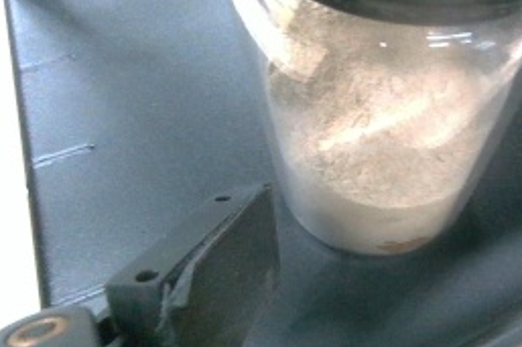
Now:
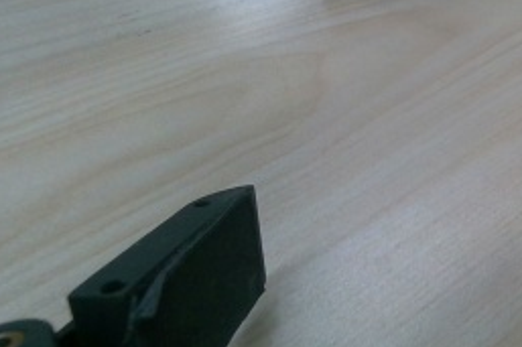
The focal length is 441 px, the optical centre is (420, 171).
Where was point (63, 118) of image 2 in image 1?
out of view
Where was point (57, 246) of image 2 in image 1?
out of view
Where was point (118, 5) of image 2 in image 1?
out of view
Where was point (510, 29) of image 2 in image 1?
out of view
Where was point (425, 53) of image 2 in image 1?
out of view
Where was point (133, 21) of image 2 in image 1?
out of view
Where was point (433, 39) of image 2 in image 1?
out of view
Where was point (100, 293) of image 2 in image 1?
on the gripper
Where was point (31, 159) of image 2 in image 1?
out of view
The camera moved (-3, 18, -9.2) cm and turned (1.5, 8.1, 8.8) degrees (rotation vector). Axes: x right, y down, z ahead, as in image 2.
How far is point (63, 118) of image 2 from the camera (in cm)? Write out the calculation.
In image 1: out of view, so can't triangulate
Depth ≈ 12.5 cm
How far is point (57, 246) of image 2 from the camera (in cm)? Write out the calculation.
In image 1: out of view, so can't triangulate
Depth ≈ 10.6 cm
